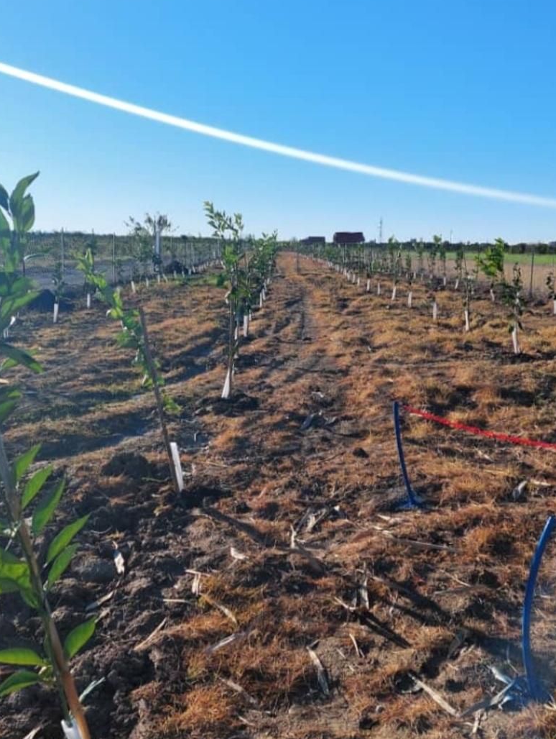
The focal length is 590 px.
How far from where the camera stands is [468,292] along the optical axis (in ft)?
56.4

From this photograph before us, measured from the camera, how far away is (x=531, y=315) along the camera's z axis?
1951cm

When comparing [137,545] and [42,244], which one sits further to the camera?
[42,244]

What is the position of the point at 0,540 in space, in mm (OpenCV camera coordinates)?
(-2334, 1435, 5249)

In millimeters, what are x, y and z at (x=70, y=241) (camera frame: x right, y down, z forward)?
(-22918, -14293, 66442)

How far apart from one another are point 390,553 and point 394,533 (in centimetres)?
36

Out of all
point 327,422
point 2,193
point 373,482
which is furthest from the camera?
point 327,422

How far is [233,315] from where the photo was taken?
34.4 ft

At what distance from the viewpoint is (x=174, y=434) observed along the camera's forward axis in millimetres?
8387

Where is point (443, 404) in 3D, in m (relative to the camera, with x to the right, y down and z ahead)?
(2.53, 0.53, 8.98)

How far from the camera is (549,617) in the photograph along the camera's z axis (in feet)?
12.9

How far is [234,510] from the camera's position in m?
5.83

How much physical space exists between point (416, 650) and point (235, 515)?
242 cm

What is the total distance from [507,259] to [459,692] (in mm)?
51868

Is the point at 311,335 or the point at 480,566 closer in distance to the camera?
the point at 480,566

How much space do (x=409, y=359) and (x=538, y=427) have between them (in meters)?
4.63

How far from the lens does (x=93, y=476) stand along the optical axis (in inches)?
255

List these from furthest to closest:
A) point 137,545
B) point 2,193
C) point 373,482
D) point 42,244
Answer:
point 42,244 > point 373,482 > point 137,545 > point 2,193

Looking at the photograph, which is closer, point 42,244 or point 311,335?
point 311,335

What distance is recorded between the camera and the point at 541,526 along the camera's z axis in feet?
16.9

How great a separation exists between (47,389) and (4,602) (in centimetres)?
691

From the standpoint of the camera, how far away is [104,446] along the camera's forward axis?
7.99m

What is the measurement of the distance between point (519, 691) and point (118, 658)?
89.8 inches
